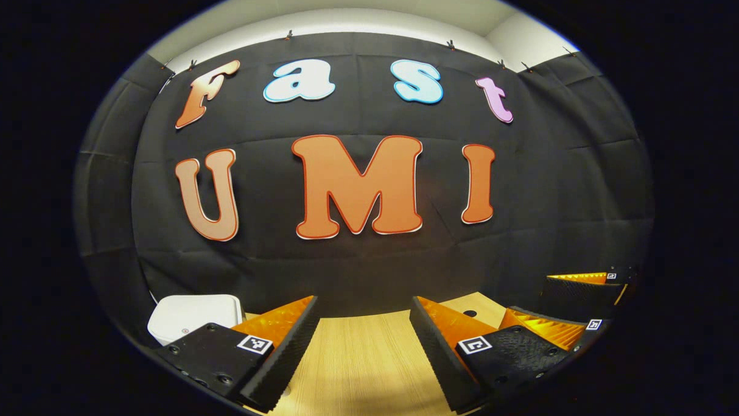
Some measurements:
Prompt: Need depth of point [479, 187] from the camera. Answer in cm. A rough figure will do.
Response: 59 centimeters

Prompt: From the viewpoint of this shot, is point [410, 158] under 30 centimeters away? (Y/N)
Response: N

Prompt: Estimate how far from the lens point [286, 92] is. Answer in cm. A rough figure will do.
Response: 47 centimeters

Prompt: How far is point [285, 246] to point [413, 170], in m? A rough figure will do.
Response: 0.45 meters

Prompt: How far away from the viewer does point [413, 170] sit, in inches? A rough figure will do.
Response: 21 inches

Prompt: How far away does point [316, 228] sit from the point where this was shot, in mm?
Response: 520 millimeters

